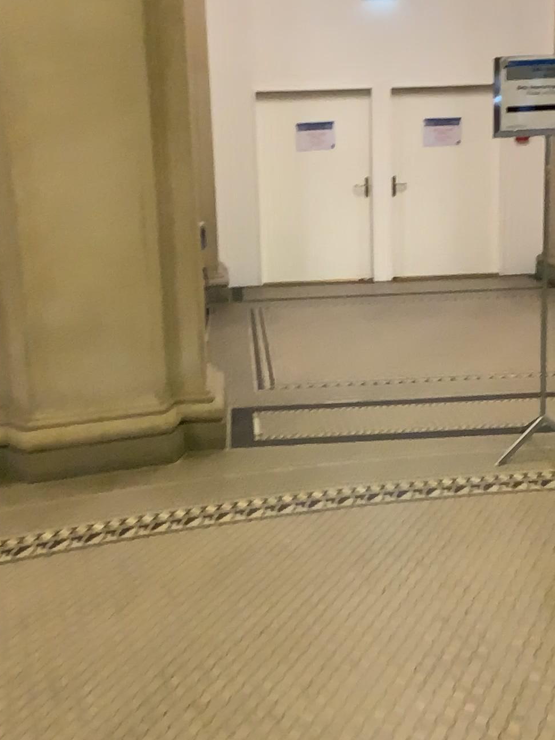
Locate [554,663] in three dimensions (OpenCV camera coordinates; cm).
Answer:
(75, 79, 246)

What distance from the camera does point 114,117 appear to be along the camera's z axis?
3.88 meters

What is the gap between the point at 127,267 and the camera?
4.05 meters

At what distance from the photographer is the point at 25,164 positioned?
3813 mm

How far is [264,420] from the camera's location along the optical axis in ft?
15.3

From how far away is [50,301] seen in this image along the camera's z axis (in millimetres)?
3964

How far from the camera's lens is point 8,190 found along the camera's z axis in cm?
386

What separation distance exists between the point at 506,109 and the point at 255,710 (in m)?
2.65

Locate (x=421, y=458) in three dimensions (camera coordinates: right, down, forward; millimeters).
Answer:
(660, 406, 4141)

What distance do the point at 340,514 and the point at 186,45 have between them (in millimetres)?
2182

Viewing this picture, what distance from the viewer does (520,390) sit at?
4864mm

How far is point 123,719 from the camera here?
7.59 ft

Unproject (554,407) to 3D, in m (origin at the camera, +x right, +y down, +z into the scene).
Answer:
(1.45, 0.20, 4.72)

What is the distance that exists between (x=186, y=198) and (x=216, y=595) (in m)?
1.99

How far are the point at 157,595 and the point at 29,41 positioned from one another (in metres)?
2.29

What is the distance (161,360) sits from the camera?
4234mm

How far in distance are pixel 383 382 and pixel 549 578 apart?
214cm

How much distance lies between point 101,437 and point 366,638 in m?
1.87
